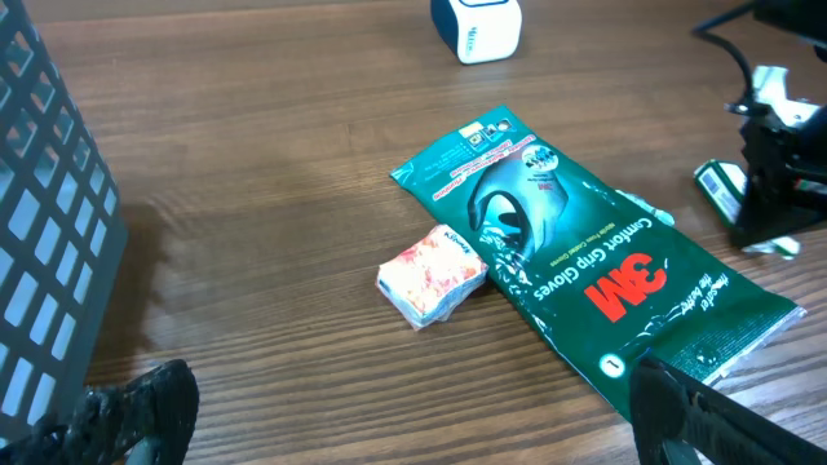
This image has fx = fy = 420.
How far past the fingertips, in the pointing direction, is the package at (613, 284)?
1. 2.3 inches 2. 4.2 inches 3. 7.9 inches 4. 14.7 inches
=> 3
Where's the package at (613, 284) relative to the claw, left or right?
1. right 2. left
=> 1
